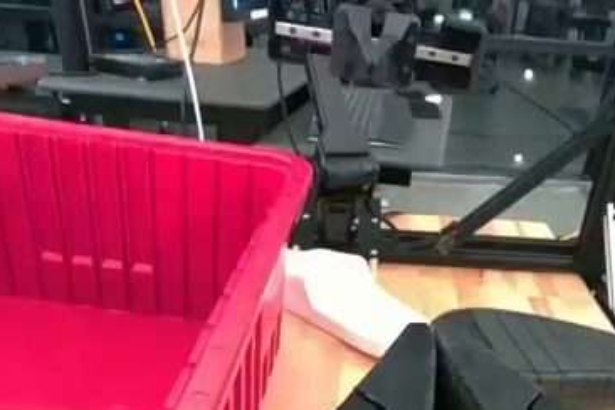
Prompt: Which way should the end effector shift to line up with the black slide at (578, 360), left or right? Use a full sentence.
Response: The side of the gripper that the black slide at (578, 360) is on is the right.

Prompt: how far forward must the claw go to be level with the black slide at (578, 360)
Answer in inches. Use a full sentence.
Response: Ignoring sideways offset, the black slide at (578, 360) is ahead of the fingertips along the approach axis by 13.6 in.

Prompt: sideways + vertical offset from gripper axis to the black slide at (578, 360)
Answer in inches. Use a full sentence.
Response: To line the gripper up with the black slide at (578, 360) in its own frame, it should move 7.0 in to the right and 8.3 in down.

